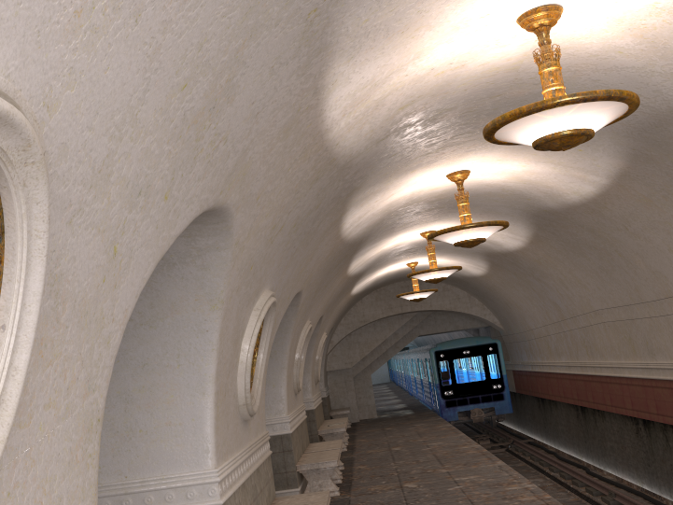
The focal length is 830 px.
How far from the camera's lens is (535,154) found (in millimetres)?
9688

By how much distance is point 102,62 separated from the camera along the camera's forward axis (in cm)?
247

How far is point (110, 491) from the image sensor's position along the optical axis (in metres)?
6.03

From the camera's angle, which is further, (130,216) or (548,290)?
(548,290)

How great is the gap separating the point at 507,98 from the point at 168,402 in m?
4.05

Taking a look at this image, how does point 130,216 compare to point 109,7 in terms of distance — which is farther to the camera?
point 130,216

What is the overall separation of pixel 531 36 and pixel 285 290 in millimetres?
4132

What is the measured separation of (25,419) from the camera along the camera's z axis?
263cm

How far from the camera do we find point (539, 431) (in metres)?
23.0

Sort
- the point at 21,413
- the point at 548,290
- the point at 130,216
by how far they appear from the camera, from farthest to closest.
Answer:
the point at 548,290 > the point at 130,216 > the point at 21,413

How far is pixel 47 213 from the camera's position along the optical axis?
2259 millimetres

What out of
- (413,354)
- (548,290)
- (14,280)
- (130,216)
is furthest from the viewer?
(413,354)

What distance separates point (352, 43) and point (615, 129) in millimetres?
4464

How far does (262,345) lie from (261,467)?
1285 mm

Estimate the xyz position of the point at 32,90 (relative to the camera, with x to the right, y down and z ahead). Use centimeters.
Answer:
(-81, -43, 215)

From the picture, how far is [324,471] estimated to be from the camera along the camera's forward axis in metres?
12.0

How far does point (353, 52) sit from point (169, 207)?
5.57 ft

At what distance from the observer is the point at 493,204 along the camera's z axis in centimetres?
1278

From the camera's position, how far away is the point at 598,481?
49.0 feet

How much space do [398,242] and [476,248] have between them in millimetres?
2420

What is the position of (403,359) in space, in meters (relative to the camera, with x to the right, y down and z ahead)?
(3.38, 5.43, 42.14)

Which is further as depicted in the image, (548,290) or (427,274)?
(548,290)

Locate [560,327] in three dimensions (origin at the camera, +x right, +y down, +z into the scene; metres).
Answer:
(4.77, 1.59, 17.98)
